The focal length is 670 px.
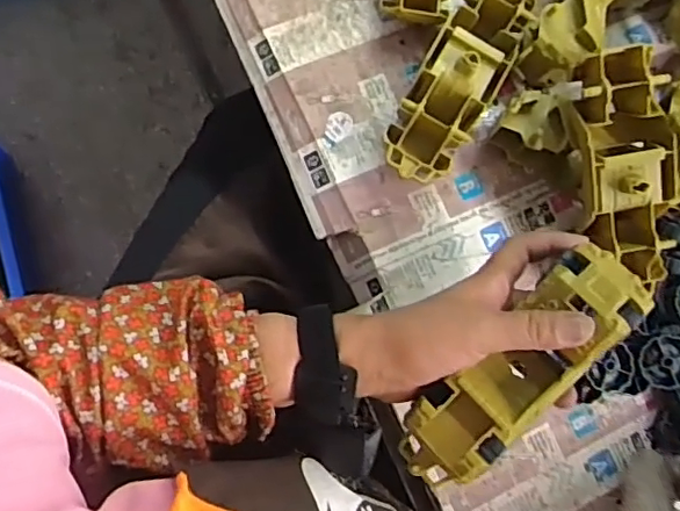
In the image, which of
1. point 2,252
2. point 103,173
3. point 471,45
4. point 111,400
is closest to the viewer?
point 111,400

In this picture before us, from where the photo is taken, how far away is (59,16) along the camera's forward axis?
3.918ft

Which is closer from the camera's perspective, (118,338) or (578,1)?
(118,338)

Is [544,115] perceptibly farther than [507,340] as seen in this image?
Yes

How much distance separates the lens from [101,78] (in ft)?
3.933

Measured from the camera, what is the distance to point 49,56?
1191 mm

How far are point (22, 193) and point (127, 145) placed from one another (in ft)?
0.656

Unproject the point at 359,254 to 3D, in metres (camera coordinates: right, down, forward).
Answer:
(0.015, 0.000, 0.511)

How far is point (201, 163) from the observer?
24.86 inches

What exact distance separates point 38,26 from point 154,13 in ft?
0.672

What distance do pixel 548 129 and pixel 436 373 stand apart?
21.2cm

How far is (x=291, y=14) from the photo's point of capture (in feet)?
1.719

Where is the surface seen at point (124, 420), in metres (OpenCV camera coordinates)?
(-0.116, 0.089, 0.362)

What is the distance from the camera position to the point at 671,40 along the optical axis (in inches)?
20.73

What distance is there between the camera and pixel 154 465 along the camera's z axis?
379mm

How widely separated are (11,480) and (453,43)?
39.1cm

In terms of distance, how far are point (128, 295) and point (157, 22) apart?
952 millimetres

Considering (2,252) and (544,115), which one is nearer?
(544,115)

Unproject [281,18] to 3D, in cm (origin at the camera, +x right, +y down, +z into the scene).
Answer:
(-4.6, -18.5, 52.3)

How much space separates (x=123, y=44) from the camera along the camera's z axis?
1212 mm

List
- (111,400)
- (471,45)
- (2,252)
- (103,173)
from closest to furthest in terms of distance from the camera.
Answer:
1. (111,400)
2. (471,45)
3. (2,252)
4. (103,173)

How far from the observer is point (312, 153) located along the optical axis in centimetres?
51.5

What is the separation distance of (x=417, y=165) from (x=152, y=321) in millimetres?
215
